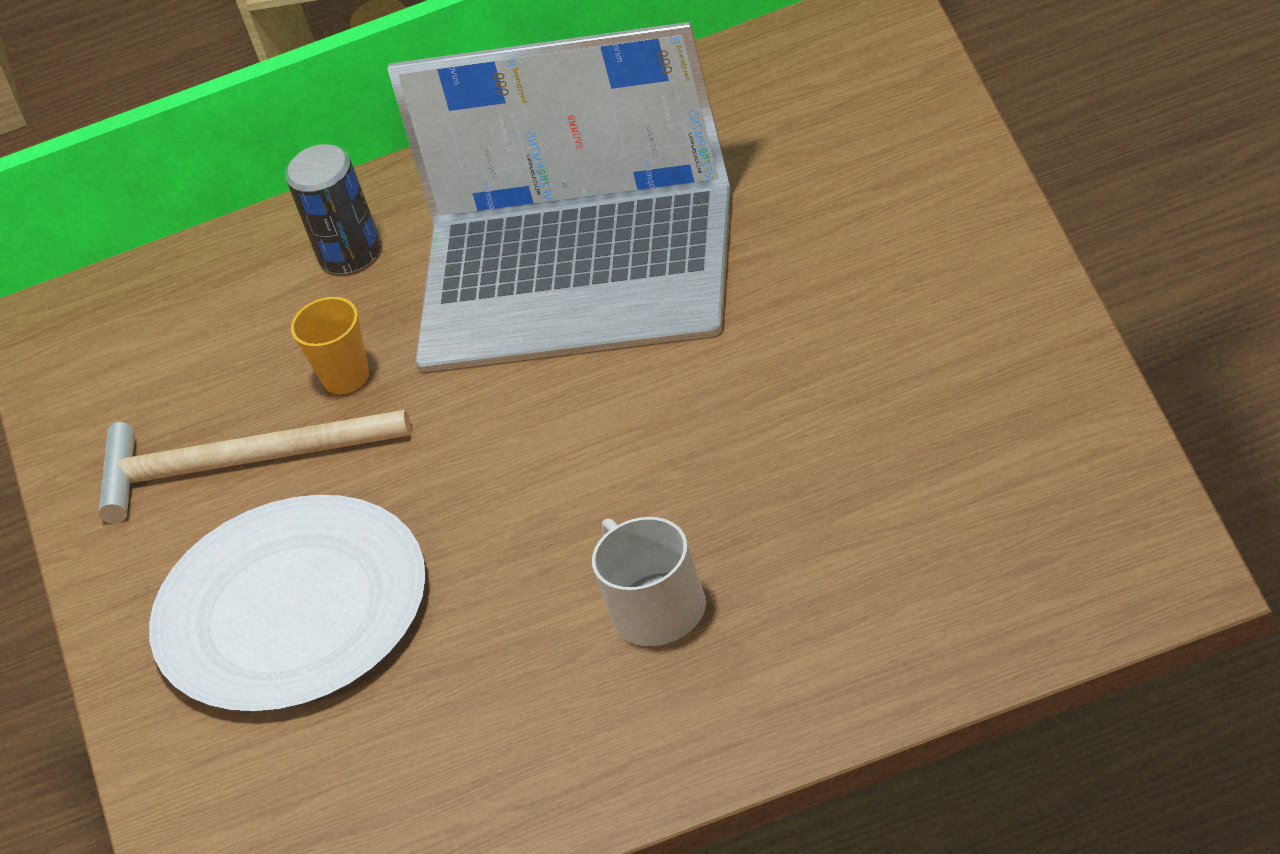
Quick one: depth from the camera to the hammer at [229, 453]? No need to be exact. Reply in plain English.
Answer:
From the viewpoint of this photo, the hammer at [229, 453] is 444 centimetres away.
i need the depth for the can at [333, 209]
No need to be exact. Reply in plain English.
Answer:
Measured from the camera, the can at [333, 209] is 455 centimetres away.
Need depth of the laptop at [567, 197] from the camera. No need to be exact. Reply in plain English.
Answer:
The photo places the laptop at [567, 197] at a depth of 458 centimetres.
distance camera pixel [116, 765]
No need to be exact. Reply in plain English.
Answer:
The photo places pixel [116, 765] at a depth of 422 centimetres.
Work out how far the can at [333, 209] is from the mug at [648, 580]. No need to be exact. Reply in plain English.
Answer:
The Euclidean distance from the can at [333, 209] to the mug at [648, 580] measures 57 centimetres.
